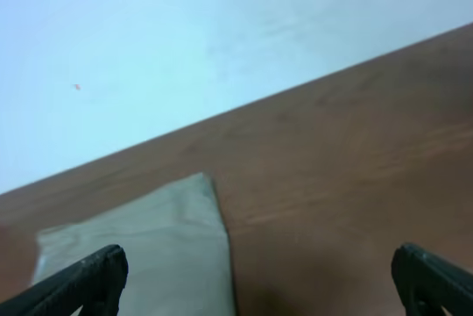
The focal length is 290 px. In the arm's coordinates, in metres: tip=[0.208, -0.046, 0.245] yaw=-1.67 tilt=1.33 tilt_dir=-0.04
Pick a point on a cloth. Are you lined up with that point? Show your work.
Cloth: pixel (165, 227)
Spot straight below the gripper: below the picture
Gap right in the picture ≈ -0.195 m
Gap up in the picture ≈ 0.207 m
Picture right, in the arm's axes = (cos(yaw), sin(yaw)) = (cos(-1.67), sin(-1.67)) = (-0.099, -0.995)
Picture up, in the arm's axes = (-sin(yaw), cos(yaw)) = (0.995, -0.099)
Move = gap right · picture right + gap up · picture up = -0.195 · (-0.099, -0.995) + 0.207 · (0.995, -0.099) = (0.225, 0.174) m
New position = tip + move = (0.208, -0.046) + (0.225, 0.174) = (0.433, 0.128) m
Distance to move = √(0.225² + 0.174²) = 0.284 m
Lined up (within 0.02 m)? 0.284 ≥ 0.02, so no
